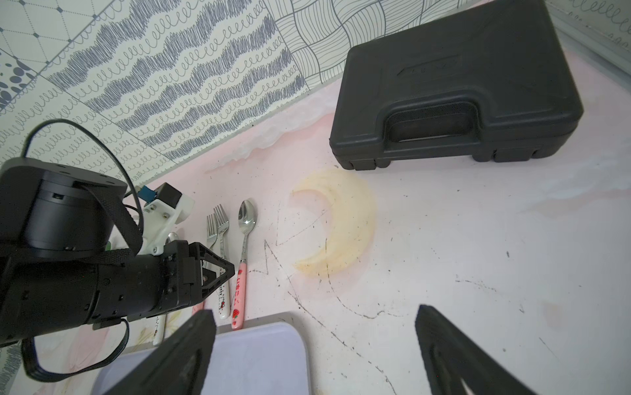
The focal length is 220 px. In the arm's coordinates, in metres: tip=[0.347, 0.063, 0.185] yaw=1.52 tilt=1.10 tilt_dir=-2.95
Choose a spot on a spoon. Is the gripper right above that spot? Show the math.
Spoon: at (246, 210)
Going straight down, the gripper lands at: (384, 337)
Offset right in the image ≈ -0.194 m
Offset up in the image ≈ 0.171 m
Image right, in the arm's axes = (cos(yaw), sin(yaw)) = (cos(1.52), sin(1.52)) = (0.051, 0.999)
Image up, in the arm's axes = (-sin(yaw), cos(yaw)) = (-0.999, 0.051)
Move = offset right · image right + offset up · image up = -0.194 · (0.051, 0.999) + 0.171 · (-0.999, 0.051) = (-0.181, -0.185) m
New position = tip + move = (0.347, 0.063) + (-0.181, -0.185) = (0.166, -0.122) m
Length of the move = √((-0.181)² + (-0.185)²) = 0.259 m
Lined up (within 0.02 m)? 0.259 ≥ 0.02, so no
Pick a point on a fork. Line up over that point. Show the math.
Fork: at (220, 213)
Going straight down, the gripper lands at: (384, 337)
Offset right in the image ≈ -0.270 m
Offset up in the image ≈ 0.191 m
Image right, in the arm's axes = (cos(yaw), sin(yaw)) = (cos(1.52), sin(1.52)) = (0.051, 0.999)
Image up, in the arm's axes = (-sin(yaw), cos(yaw)) = (-0.999, 0.051)
Move = offset right · image right + offset up · image up = -0.270 · (0.051, 0.999) + 0.191 · (-0.999, 0.051) = (-0.205, -0.260) m
New position = tip + move = (0.347, 0.063) + (-0.205, -0.260) = (0.142, -0.197) m
Length of the move = √((-0.205)² + (-0.260)²) = 0.331 m
Already lined up (within 0.02 m)? 0.331 ≥ 0.02, so no
